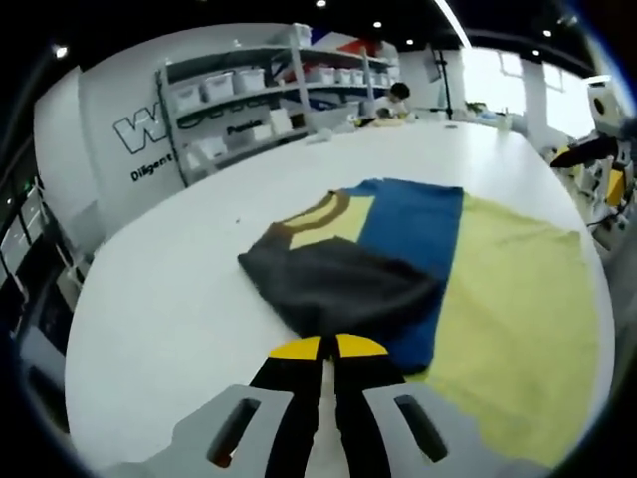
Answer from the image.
Operator: Relative to the camera, is the point at (391, 71) farther off than the point at (457, 159)? Answer yes or no.
Robot: yes
Operator: Which is closest to the camera between the point at (186, 160) and the point at (160, 293)?
Robot: The point at (160, 293) is in front.
Operator: For this image, determine the depth of the point at (308, 94).
Robot: Somewhere near 2.83 m.
Operator: the camera and the point at (423, 100) more than 2 m apart? Answer yes or no.
Robot: yes
Operator: From the viewpoint of this shot, is the point at (456, 98) under 2 m away? Answer yes or no.
Robot: no
Operator: What's the length of the vector from the point at (423, 100) to the point at (456, 98)?
Robot: That's roughly 0.88 m.
